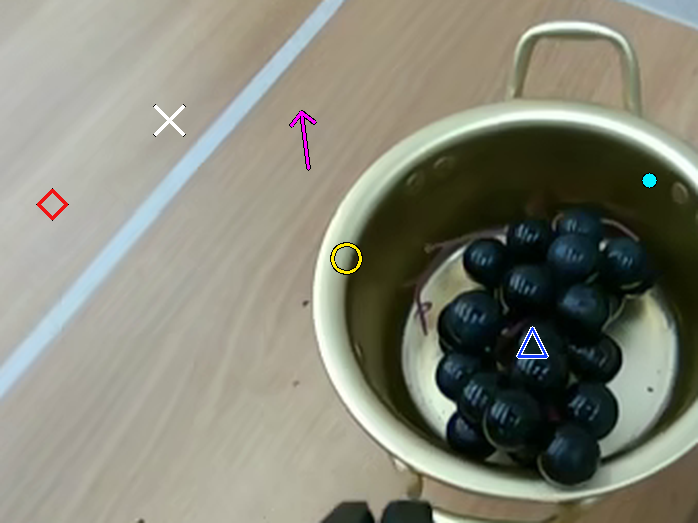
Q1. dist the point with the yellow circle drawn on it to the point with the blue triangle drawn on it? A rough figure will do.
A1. 0.08 metres.

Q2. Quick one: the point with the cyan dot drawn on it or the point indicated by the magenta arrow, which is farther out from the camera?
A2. The point indicated by the magenta arrow.

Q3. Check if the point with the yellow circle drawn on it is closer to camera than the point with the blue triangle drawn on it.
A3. No.

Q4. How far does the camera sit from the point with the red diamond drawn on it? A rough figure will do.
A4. 0.45 metres.

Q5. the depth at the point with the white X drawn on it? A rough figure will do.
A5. 0.46 metres.

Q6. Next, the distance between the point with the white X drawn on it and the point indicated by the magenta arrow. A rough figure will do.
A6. 0.07 metres.

